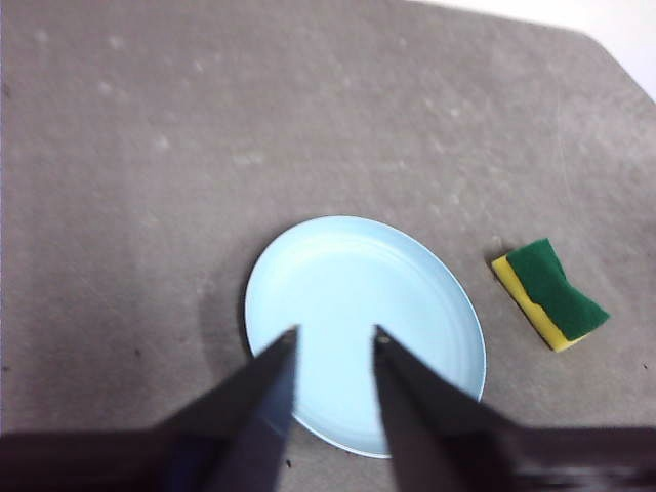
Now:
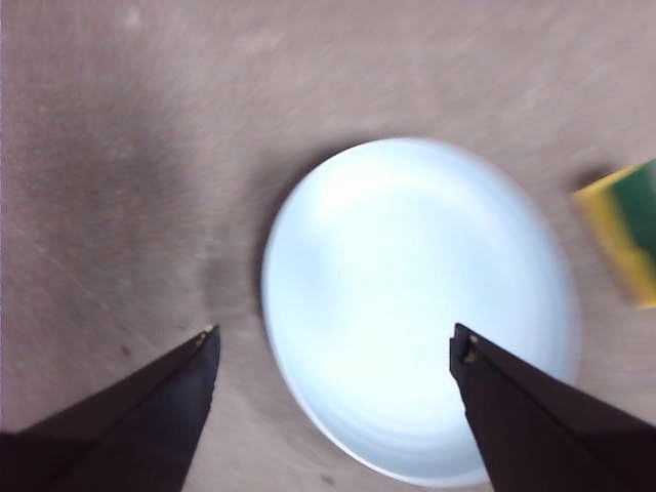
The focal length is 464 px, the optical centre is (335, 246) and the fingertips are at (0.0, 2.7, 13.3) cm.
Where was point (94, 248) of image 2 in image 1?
[122, 282]
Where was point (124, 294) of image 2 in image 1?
[141, 314]
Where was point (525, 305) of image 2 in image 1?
[448, 335]
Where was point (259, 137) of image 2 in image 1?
[247, 217]
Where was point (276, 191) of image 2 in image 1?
[257, 249]
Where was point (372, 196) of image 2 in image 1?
[330, 255]
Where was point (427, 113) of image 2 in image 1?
[374, 205]
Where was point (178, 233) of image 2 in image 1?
[184, 276]
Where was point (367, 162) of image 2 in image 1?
[325, 230]
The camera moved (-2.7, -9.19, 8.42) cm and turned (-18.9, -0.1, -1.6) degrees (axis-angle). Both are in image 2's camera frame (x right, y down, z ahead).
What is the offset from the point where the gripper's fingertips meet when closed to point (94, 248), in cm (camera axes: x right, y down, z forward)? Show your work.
In image 1: (122, 282)
Lens distortion: small
Corrected for the turn = (122, 282) rotated by (18.9, 0.1, 1.6) degrees = (117, 120)
Shift in y = 120 − 248 = -128 px
Pixels from centre = 120 − 246 = -126 px
Depth = (focal length × move down − pixels from centre × move ahead) / shift = (464 × (-9.19) − (-126) × 8.42) / (-128) = (-4264.16 − (-1060.92)) / (-128) = -3203.24 / (-128) = 25.0 cm
Right of the camera = (x − centre x) × depth / focal length = (94 − 335) × 25.0 / 464 = -13.0 cm
Down from the camera = (y − centre y) × depth / focal length = (248 − 246) × 25.0 / 464 = 0.1 cm
Offset = (right, down, depth) − fingertips = (-13.0, 0.1, 25.0) − (0.0, 2.7, 13.3) = (-13.0, -2.6, 11.7) cm
If I closed now, would that point be between the fingertips? no
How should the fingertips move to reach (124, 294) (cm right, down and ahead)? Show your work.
In image 1: (141, 314)
Lens distortion: small
Corrected for the turn = (141, 314) rotated by (18.9, 0.1, 1.6) degrees = (141, 154)
Shift in y = 154 − 294 = -140 px
Pixels from centre = 154 − 246 = -92 px
Depth = (focal length × move down − pixels from centre × move ahead) / shift = (464 × (-9.19) − (-92) × 8.42) / (-140) = (-4264.16 − (-774.64)) / (-140) = -3489.52 / (-140) = 24.9 cm
Right of the camera = (x − centre x) × depth / focal length = (124 − 335) × 24.9 / 464 = -11.3 cm
Down from the camera = (y − centre y) × depth / focal length = (294 − 246) × 24.9 / 464 = 2.6 cm
Offset = (right, down, depth) − fingertips = (-11.3, 2.6, 24.9) − (0.0, 2.7, 13.3) = (-11.3, -0.1, 11.6) cm
If I closed now, would that point be between the fingertips? no
